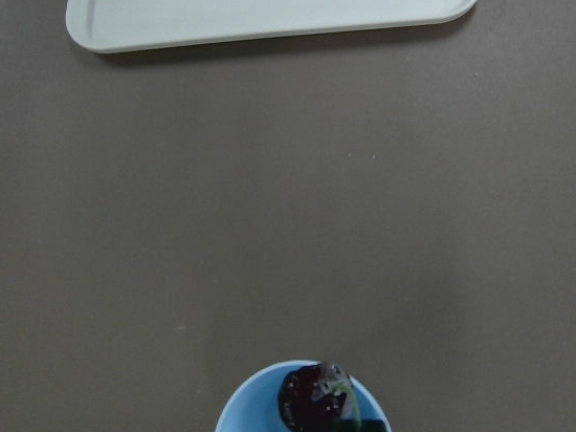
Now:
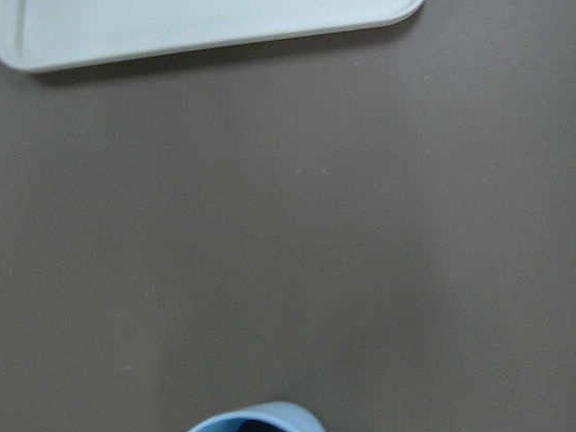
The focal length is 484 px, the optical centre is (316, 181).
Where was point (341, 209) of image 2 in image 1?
[387, 194]
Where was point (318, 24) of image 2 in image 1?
[373, 19]
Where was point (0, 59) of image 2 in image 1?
[71, 39]
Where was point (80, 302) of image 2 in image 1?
[132, 268]
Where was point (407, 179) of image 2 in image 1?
[453, 170]
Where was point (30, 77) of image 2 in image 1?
[98, 57]
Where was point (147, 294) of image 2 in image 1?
[196, 264]
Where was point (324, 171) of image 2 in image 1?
[371, 158]
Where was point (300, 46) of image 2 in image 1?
[353, 40]
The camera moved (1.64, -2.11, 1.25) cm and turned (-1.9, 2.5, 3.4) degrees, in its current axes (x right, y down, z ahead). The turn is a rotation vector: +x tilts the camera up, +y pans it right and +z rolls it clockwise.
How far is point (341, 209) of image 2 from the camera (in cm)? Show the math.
Match in image 1: (387, 194)
Lens distortion: small
Without the rotation = (387, 194) rotated by (1.9, -2.5, -3.4) degrees = (366, 174)
Shift in y = 174 - 209 = -35 px
Pixels from centre = 174 - 181 = -7 px
Depth = (focal length * move down - pixels from centre * move ahead) / shift = (484 * (-2.11) - (-7) * 1.25) / (-35) = (-1021.24 - (-8.75)) / (-35) = -1012.49 / (-35) = 28.9 cm
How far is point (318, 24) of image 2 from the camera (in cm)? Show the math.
Match in image 1: (373, 19)
Lens distortion: small
Without the rotation = (373, 19) rotated by (1.9, -2.5, -3.4) degrees = (342, -1)
Shift in y = -1 - 24 = -25 px
Pixels from centre = -1 - 181 = -182 px
Depth = (focal length * move down - pixels from centre * move ahead) / shift = (484 * (-2.11) - (-182) * 1.25) / (-25) = (-1021.24 - (-227.5)) / (-25) = -793.74 / (-25) = 31.7 cm
